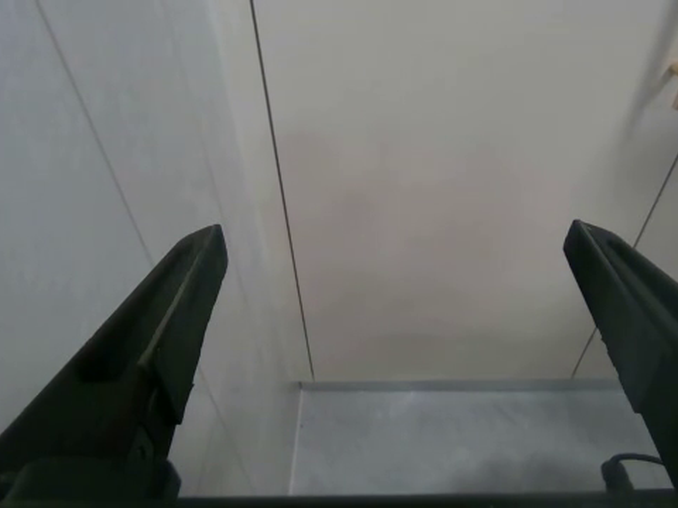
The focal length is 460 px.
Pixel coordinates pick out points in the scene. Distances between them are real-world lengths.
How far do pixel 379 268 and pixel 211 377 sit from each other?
0.866ft

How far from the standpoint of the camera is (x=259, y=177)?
471mm

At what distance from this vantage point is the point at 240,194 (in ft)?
1.45

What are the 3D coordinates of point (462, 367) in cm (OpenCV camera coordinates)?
(19.3, 17.7, 69.7)

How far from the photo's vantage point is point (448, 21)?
0.37 m

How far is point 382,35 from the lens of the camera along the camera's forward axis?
0.38 meters

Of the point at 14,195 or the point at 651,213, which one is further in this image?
the point at 651,213

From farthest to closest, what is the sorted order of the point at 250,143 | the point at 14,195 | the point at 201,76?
1. the point at 250,143
2. the point at 201,76
3. the point at 14,195

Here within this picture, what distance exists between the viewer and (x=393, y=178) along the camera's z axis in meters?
0.47

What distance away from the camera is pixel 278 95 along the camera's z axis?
0.41 metres

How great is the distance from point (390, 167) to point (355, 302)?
0.21 metres

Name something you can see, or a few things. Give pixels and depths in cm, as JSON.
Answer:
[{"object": "floor", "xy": [451, 438], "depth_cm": 71.0}]

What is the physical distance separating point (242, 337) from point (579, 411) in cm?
60.5

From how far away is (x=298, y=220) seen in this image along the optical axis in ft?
1.67

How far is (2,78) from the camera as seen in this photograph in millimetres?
152

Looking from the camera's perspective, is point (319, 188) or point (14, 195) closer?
point (14, 195)

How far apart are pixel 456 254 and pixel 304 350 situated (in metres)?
0.27

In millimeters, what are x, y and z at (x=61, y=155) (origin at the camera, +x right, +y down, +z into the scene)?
(-107, -38, 181)
